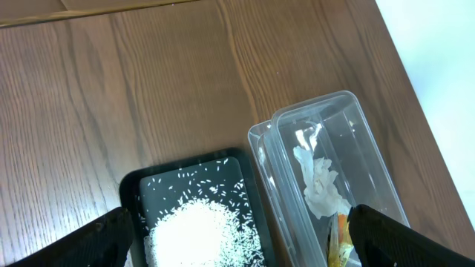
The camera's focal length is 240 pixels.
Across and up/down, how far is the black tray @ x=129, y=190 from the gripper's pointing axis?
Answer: Go 6.4 in left and 6.3 in down.
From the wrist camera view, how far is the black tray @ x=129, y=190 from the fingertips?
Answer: My estimate: 12.2 in.
